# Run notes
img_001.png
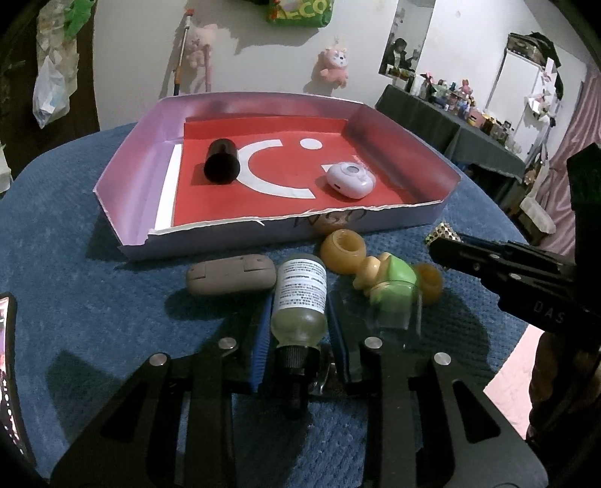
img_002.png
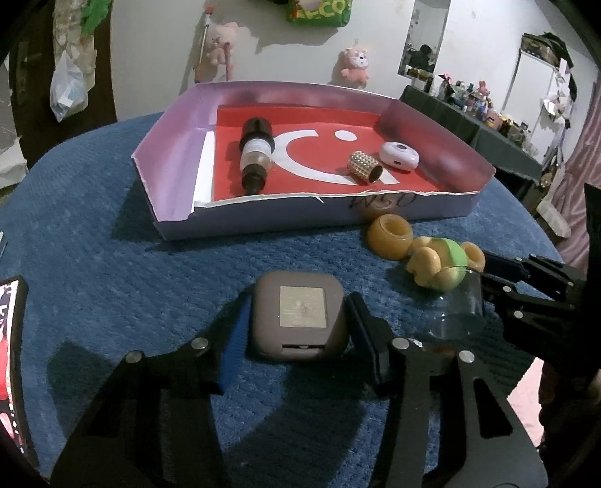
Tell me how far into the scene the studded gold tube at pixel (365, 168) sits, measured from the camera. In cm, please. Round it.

21 cm

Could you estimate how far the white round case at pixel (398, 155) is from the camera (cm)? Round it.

24 cm

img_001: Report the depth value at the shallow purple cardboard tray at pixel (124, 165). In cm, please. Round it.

14 cm

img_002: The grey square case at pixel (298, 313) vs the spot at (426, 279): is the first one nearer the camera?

yes

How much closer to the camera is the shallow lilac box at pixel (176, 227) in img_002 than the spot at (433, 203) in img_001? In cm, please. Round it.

7 cm

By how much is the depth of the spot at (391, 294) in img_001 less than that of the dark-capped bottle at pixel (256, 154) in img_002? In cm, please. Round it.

6 cm

